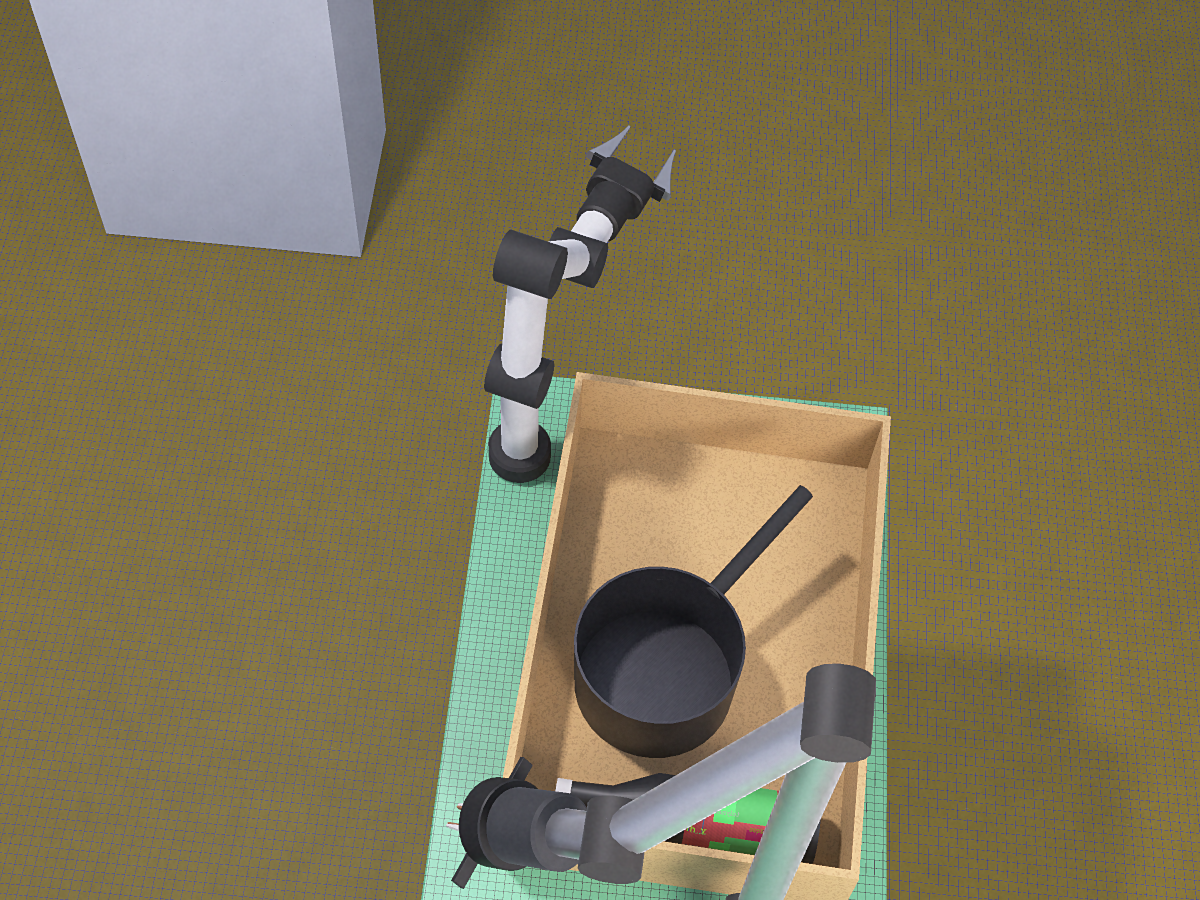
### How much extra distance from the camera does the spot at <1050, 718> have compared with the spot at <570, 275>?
I'd say 0.81 m.

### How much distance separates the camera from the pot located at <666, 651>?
Its depth is about 2.14 m.

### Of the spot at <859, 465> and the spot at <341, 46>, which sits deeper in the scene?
That's the spot at <341, 46>.

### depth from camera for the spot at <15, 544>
Its depth is about 3.06 m.

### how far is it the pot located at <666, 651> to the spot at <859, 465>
~0.37 m

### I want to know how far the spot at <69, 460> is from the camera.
Depth: 3.15 m.

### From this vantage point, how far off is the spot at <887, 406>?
It's roughly 3.28 m from the lens.

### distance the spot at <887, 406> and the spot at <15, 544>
Roughly 1.60 m in a straight line.

